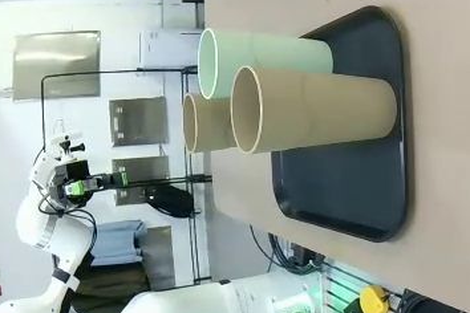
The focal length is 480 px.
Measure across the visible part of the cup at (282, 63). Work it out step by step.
Actual size ≈ 17.2 cm
Edge pixels: (198, 63), (332, 63)
Size in pixels = 332 - 198 = 134 px
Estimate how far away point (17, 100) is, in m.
3.716
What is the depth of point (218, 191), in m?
1.133
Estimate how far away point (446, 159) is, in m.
0.435
